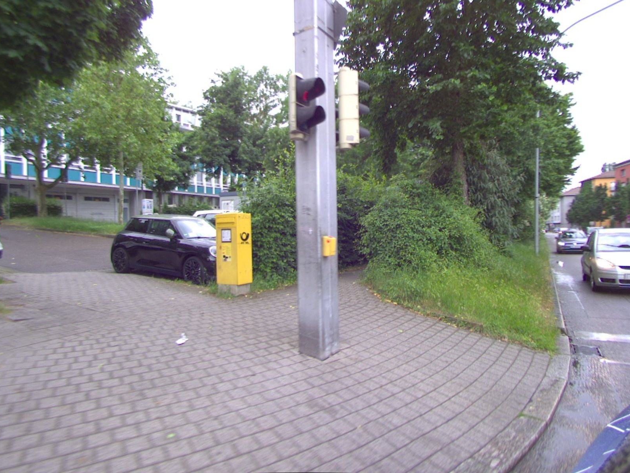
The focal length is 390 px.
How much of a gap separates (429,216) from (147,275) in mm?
6623

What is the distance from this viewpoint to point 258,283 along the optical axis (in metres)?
7.22

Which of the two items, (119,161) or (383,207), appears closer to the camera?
(383,207)

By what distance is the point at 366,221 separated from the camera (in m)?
8.11

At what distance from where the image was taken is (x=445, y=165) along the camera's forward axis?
11465 millimetres

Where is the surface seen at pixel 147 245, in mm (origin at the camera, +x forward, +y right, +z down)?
(8902, -3854, 198)

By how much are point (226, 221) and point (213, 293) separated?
122cm

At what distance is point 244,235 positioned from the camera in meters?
6.62

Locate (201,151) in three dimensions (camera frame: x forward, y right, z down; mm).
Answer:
(37734, -11074, -8003)

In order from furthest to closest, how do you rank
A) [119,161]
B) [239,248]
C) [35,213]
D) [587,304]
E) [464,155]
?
[35,213] > [119,161] > [464,155] > [587,304] > [239,248]

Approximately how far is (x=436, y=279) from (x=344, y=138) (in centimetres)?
330

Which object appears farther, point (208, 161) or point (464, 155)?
point (208, 161)

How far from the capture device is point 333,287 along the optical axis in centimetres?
741

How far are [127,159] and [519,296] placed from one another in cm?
1963

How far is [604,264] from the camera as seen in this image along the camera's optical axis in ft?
32.2

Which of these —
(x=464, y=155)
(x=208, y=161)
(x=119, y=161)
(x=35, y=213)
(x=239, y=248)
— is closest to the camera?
(x=239, y=248)

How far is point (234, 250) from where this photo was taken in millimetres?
6665

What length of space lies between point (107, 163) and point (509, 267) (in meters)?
22.1

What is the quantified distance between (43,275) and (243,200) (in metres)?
4.54

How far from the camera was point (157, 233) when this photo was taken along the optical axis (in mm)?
9120

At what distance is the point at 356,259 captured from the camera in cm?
1119

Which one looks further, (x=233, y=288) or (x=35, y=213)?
(x=35, y=213)

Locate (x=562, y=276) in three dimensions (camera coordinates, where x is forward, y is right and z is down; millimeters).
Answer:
(11761, 7314, 1129)
